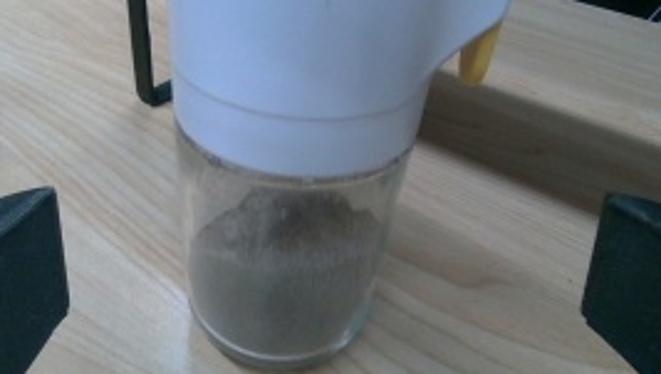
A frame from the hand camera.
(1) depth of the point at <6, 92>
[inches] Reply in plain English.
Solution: The camera is separated from the point at <6, 92> by 10.8 inches.
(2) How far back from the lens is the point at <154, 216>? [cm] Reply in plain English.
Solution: The distance from the camera to the point at <154, 216> is 22.1 centimeters.
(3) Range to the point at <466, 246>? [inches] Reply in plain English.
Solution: Seen from the camera, the point at <466, 246> lies at a depth of 9.0 inches.
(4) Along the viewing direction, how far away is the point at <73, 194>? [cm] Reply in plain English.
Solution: Seen from the camera, the point at <73, 194> lies at a depth of 22.4 centimeters.
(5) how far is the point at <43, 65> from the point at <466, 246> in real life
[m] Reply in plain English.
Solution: The point at <43, 65> lies at a distance from the point at <466, 246> of about 0.254 meters.
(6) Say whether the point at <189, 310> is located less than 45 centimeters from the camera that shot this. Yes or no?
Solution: Yes.
